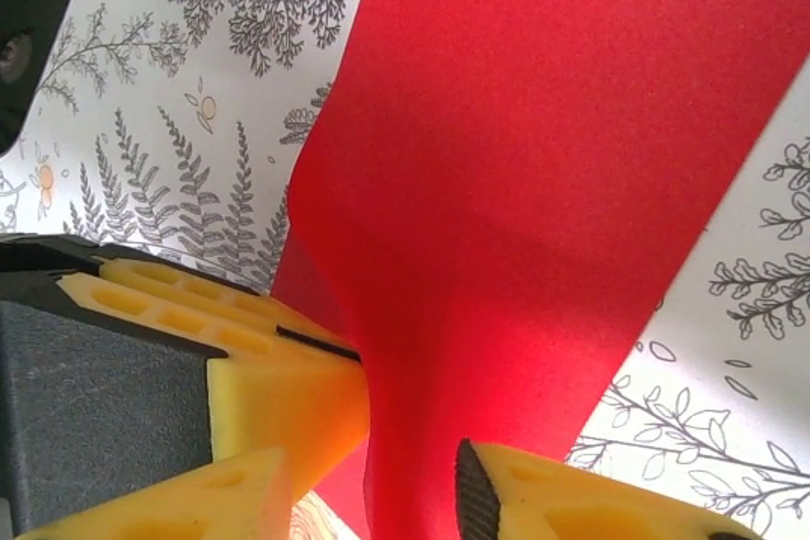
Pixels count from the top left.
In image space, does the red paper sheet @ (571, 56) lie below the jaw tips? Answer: no
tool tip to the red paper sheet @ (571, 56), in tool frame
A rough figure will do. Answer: right 4 cm, up 6 cm and forward 5 cm
